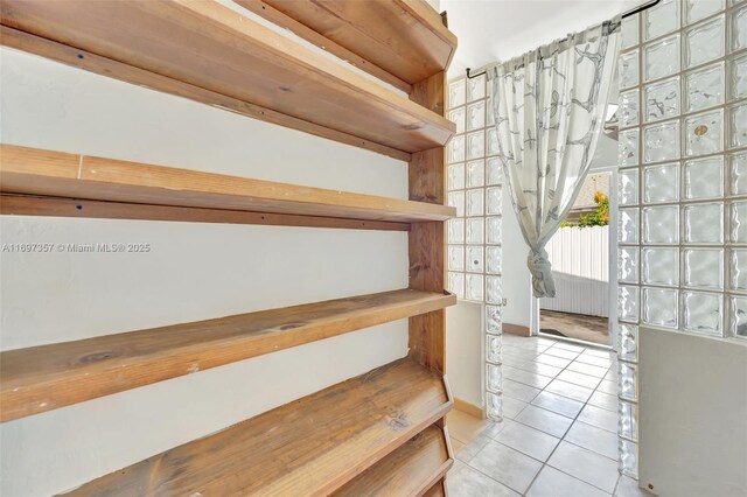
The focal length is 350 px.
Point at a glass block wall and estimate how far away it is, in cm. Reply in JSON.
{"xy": [475, 216], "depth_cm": 234.9}
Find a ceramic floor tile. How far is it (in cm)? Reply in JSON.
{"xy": [507, 466], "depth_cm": 188.6}
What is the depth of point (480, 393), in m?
2.310
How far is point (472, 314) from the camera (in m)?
2.353
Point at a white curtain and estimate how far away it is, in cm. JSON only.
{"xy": [552, 131], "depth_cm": 214.8}
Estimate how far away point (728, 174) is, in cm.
152.3
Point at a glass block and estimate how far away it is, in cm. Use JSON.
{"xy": [704, 42], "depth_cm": 157.1}
